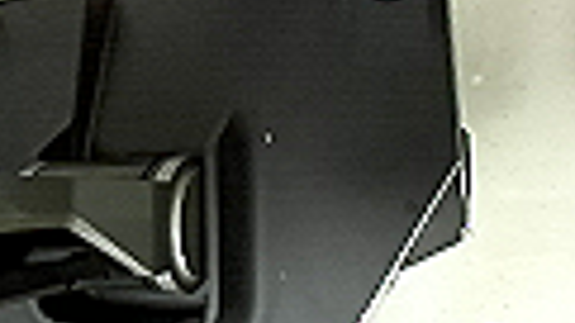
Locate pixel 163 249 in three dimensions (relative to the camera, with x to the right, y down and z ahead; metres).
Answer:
(-0.099, 0.070, 0.343)

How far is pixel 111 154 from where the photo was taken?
508 millimetres

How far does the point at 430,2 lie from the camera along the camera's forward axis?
41.6 cm

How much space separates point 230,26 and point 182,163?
0.170 metres

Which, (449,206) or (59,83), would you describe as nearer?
(449,206)

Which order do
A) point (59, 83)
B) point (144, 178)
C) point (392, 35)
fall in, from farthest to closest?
point (59, 83) → point (392, 35) → point (144, 178)

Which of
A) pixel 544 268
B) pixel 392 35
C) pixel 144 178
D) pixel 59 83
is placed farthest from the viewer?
pixel 544 268

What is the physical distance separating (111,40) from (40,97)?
0.113 m

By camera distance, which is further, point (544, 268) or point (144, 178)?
point (544, 268)

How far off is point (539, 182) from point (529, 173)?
18mm

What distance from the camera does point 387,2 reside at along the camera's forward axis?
1.391ft

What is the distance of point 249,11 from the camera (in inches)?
17.87

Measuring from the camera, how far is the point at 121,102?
524 mm

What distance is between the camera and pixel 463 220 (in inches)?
16.62

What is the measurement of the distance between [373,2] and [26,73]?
0.427m

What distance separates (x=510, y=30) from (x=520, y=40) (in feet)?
0.064

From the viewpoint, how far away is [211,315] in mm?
387

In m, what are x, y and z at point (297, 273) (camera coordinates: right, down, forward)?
(0.009, 0.104, 0.404)

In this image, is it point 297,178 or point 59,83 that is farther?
point 59,83

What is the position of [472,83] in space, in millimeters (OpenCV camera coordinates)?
(277, -118, 645)

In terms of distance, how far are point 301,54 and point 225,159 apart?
0.133 m

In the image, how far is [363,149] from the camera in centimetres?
41.1

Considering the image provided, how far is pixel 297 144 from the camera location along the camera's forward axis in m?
0.421
